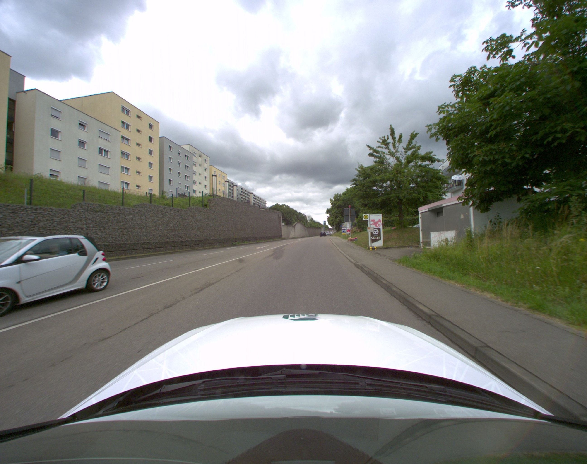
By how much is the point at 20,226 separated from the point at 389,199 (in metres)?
21.8

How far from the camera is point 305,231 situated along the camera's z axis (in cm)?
7520

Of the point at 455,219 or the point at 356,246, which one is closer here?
the point at 455,219

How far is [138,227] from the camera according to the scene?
1589cm

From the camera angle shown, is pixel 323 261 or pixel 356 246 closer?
pixel 323 261

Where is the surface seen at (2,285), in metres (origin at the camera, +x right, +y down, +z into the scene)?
(-5.58, 1.02, 4.15)

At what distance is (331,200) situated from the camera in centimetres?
7110

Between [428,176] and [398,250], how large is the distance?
7.96 m

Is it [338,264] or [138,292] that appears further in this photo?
[338,264]

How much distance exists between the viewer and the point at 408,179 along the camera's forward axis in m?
18.3

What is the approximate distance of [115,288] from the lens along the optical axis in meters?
5.96

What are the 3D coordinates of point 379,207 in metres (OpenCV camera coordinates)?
(6.93, -1.95, 18.64)

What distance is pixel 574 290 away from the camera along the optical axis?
3.66m

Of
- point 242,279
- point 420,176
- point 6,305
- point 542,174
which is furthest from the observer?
point 420,176

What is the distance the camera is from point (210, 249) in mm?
21514

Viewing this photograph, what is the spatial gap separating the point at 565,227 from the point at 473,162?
2.72 m

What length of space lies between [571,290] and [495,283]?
110 centimetres

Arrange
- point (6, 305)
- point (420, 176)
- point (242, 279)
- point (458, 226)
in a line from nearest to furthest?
point (6, 305), point (242, 279), point (458, 226), point (420, 176)

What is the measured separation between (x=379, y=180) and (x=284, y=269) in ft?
41.3

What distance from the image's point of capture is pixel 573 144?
6106 mm

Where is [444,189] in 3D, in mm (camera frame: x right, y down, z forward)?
(10876, -2996, 16272)

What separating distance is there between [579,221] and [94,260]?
1158 centimetres

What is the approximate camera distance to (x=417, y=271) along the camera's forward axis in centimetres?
695
